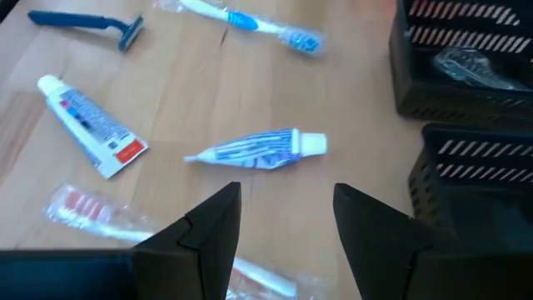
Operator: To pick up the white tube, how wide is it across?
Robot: Around 24mm across.
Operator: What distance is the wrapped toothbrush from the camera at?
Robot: 266mm from the camera.
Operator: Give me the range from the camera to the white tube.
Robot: Roughly 185mm.
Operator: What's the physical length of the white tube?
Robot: 92mm, roughly.
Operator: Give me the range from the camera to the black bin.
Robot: I'd say 246mm.
